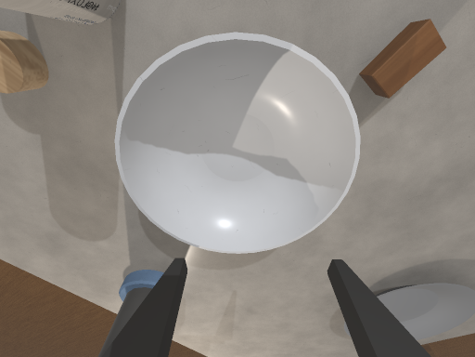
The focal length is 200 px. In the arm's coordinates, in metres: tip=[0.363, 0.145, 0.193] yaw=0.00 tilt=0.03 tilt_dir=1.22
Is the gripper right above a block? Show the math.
Block: pixel (404, 58)
Spot straight below the gripper: (248, 166)
Gap right in the picture ≈ 0.106 m
Gap up in the picture ≈ 0.095 m
Picture right, in the arm's axes = (cos(yaw), sin(yaw)) = (cos(0.00), sin(0.00)) = (1.000, 0.000)
Picture up, in the arm's axes = (-sin(yaw), cos(yaw)) = (0.000, 1.000)
Move = gap right · picture right + gap up · picture up = 0.106 · (1.000, 0.000) + 0.095 · (0.000, 1.000) = (0.106, 0.095) m
Goal = tip + move = (0.363, 0.145) + (0.106, 0.095) = (0.469, 0.240) m
Length of the move = √(0.106² + 0.095²) = 0.142 m
Lined up (within 0.02 m)? 0.142 ≥ 0.02, so no
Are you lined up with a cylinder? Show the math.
Cylinder: pixel (20, 64)
Spot straight below the gripper: (248, 166)
Gap right in the picture ≈ -0.163 m
Gap up in the picture ≈ 0.091 m
Picture right, in the arm's axes = (cos(yaw), sin(yaw)) = (cos(0.00), sin(0.00)) = (1.000, 0.000)
Picture up, in the arm's axes = (-sin(yaw), cos(yaw)) = (0.000, 1.000)
Move = gap right · picture right + gap up · picture up = -0.163 · (1.000, 0.000) + 0.091 · (0.000, 1.000) = (-0.163, 0.091) m
Goal = tip + move = (0.363, 0.145) + (-0.163, 0.091) = (0.200, 0.236) m
Length of the move = √((-0.163)² + 0.091²) = 0.187 m
Lined up (within 0.02 m)? 0.187 ≥ 0.02, so no
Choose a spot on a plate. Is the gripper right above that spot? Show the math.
Plate: pixel (429, 307)
Spot straight below the gripper: (248, 166)
Gap right in the picture ≈ 0.327 m
Gap up in the picture ≈ -0.279 m
Picture right, in the arm's axes = (cos(yaw), sin(yaw)) = (cos(0.00), sin(0.00)) = (1.000, 0.000)
Picture up, in the arm's axes = (-sin(yaw), cos(yaw)) = (0.000, 1.000)
Move = gap right · picture right + gap up · picture up = 0.327 · (1.000, 0.000) + (-0.279) · (0.000, 1.000) = (0.327, -0.279) m
Goal = tip + move = (0.363, 0.145) + (0.327, -0.279) = (0.690, -0.134) m
Length of the move = √(0.327² + (-0.279)²) = 0.430 m
Lined up (within 0.02 m)? 0.430 ≥ 0.02, so no
